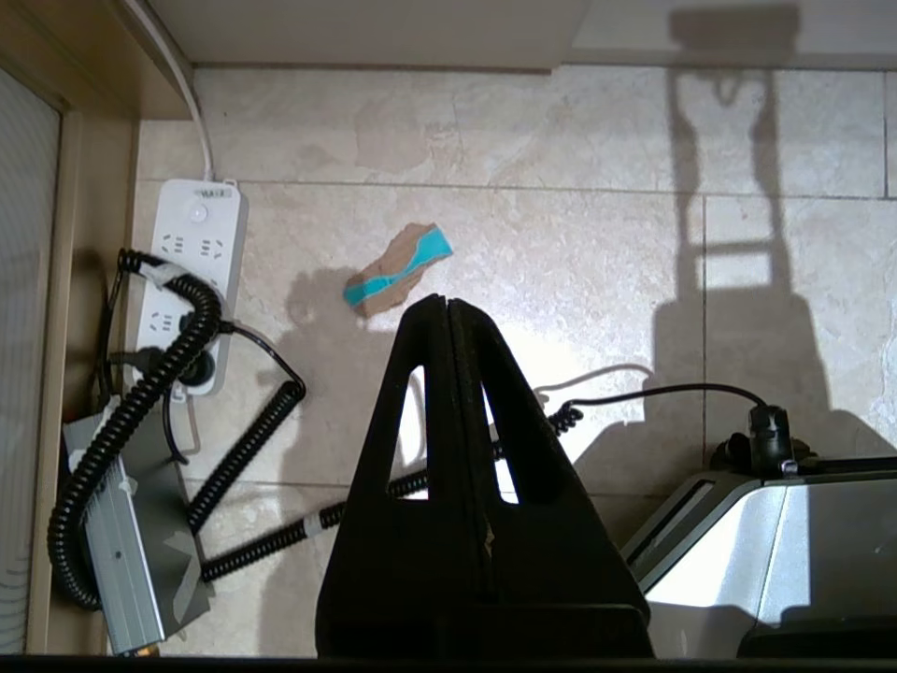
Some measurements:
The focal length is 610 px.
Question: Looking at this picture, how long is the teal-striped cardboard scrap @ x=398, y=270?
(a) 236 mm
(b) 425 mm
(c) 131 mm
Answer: c

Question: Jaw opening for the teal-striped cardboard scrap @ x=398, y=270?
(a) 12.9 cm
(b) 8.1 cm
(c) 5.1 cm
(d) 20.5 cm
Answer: c

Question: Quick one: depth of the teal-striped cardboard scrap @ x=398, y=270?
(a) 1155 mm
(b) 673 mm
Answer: b

